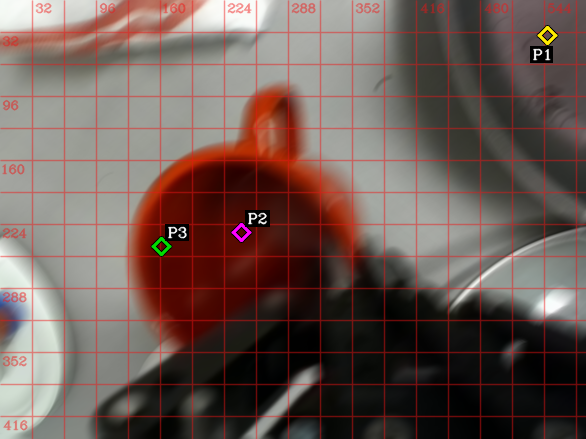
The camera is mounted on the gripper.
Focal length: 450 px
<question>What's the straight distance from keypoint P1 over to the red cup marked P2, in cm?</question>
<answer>Just about 20.3 centimeters.</answer>
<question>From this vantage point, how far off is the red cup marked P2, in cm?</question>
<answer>The camera is 22.0 centimeters from the red cup marked P2.</answer>
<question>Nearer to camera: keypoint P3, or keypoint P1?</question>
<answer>Keypoint P3 is nearer the lens.</answer>
